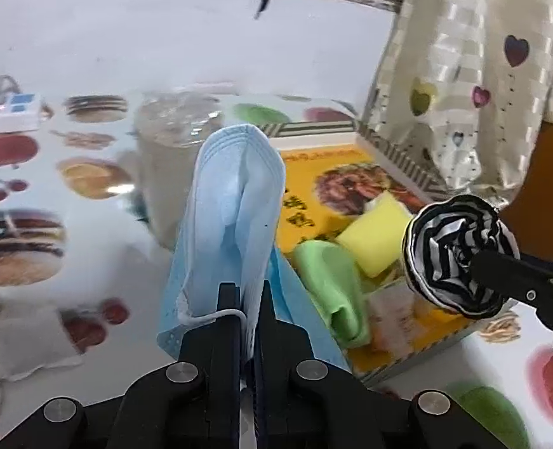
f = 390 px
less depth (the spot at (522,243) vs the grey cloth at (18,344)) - the grey cloth at (18,344)
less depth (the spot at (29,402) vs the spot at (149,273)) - the spot at (29,402)
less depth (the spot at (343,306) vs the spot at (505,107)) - the spot at (343,306)
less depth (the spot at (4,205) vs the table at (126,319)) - the table at (126,319)
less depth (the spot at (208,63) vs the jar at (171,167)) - the jar at (171,167)
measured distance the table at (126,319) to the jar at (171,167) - 117 millimetres
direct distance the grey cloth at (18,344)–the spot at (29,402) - 43 millimetres
